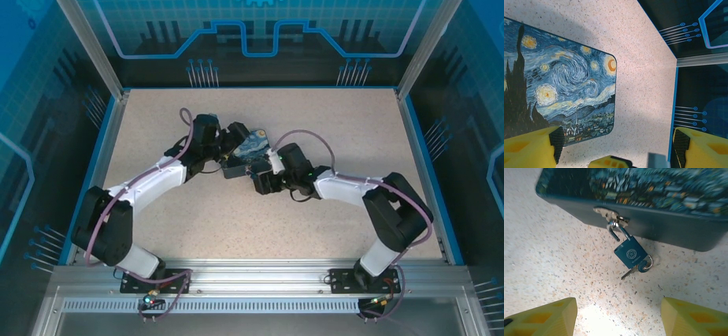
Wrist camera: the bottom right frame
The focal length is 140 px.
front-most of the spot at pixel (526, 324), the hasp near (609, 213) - the spot at pixel (526, 324)
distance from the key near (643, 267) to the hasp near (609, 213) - 0.07 meters
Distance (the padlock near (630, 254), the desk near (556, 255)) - 0.13 meters
